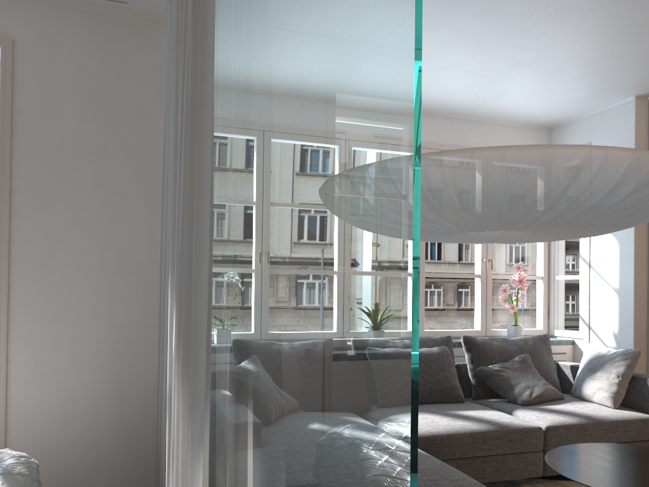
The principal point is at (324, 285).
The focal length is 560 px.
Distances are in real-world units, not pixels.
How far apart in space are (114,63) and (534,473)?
3440 mm

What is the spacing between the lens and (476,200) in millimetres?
1805

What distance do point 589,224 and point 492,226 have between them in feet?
1.14

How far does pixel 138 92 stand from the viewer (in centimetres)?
321

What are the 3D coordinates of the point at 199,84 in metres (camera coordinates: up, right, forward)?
(0.57, -0.36, 1.60)

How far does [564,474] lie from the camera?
90.6 inches

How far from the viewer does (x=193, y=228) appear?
159 centimetres

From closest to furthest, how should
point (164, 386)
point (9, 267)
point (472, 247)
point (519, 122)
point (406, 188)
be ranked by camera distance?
point (406, 188) → point (164, 386) → point (9, 267) → point (519, 122) → point (472, 247)

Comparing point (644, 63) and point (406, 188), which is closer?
point (406, 188)

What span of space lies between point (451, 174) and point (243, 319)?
2.62ft

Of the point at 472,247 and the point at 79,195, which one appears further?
the point at 472,247

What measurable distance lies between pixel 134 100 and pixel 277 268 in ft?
8.35

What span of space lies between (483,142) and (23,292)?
3.93 metres

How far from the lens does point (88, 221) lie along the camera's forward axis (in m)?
3.12

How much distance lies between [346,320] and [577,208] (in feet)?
4.52

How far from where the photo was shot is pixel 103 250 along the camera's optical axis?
315cm

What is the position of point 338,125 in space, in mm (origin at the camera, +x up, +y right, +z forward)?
(225, 20, 788)

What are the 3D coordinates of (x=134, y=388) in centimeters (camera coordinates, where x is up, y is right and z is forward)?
(-59, -109, 320)

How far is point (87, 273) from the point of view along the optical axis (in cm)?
312

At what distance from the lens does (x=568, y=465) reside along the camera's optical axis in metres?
2.41

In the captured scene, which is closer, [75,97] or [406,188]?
[406,188]

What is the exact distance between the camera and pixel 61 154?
3.08 m

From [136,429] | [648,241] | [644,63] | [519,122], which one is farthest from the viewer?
[519,122]
